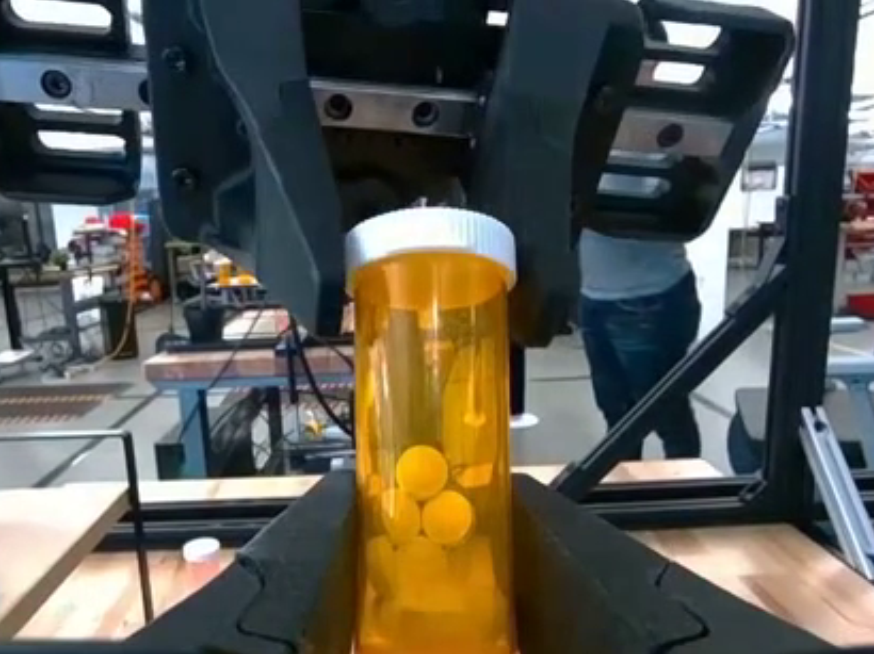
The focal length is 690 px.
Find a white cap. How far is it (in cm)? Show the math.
Location: (446, 231)
Endpoints: (346, 238), (514, 249)
Size in the image = √((514 − 346)² + (249 − 238)²) = 168 px
Physical size ≈ 2.5 cm
Distance = focal length × physical size / size in the image = 690 × 2.5 / 168 = 10.3 cm
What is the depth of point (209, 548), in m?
0.517
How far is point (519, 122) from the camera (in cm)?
12.1
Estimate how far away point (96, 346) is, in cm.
498.1
